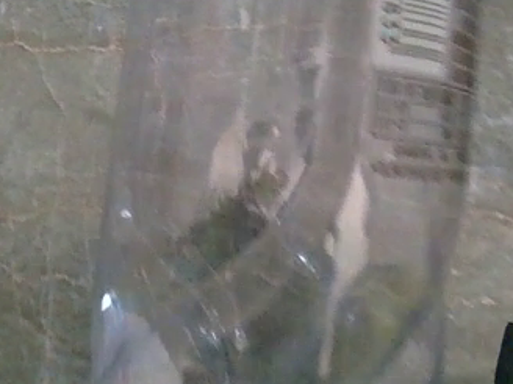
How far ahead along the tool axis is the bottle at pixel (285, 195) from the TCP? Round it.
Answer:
0.04 m.
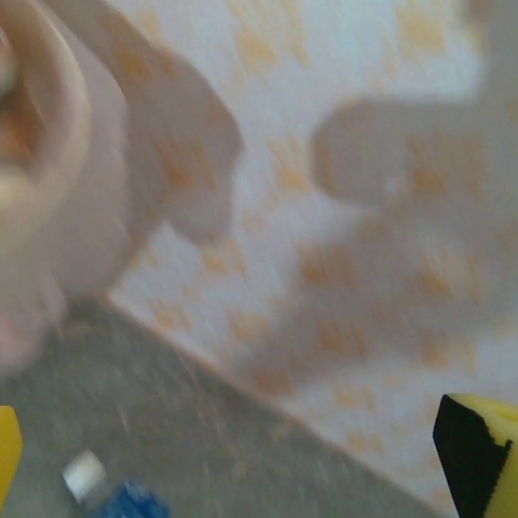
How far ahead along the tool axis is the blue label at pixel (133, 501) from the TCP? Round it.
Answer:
0.15 m.
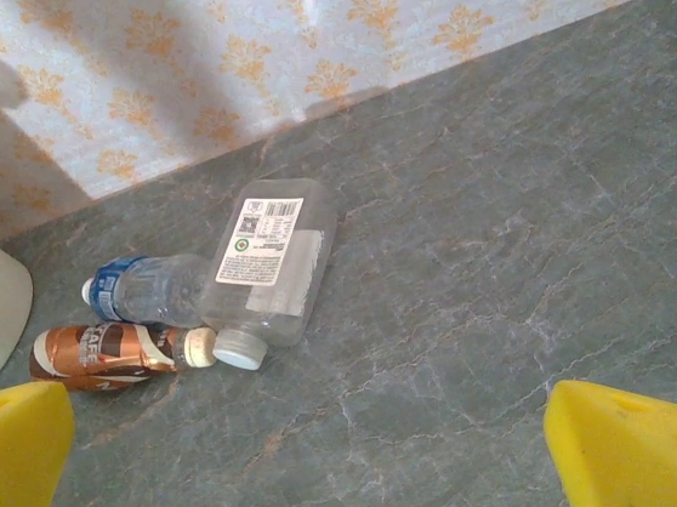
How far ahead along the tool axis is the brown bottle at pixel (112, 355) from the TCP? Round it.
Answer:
0.24 m.
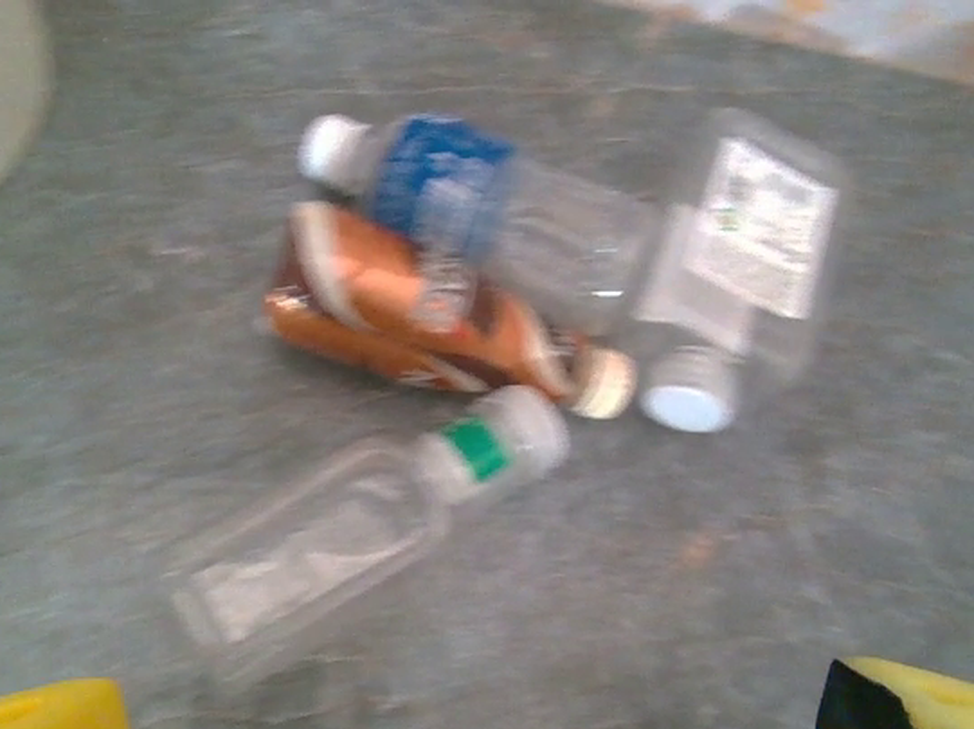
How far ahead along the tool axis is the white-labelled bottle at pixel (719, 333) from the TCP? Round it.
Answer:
0.24 m.
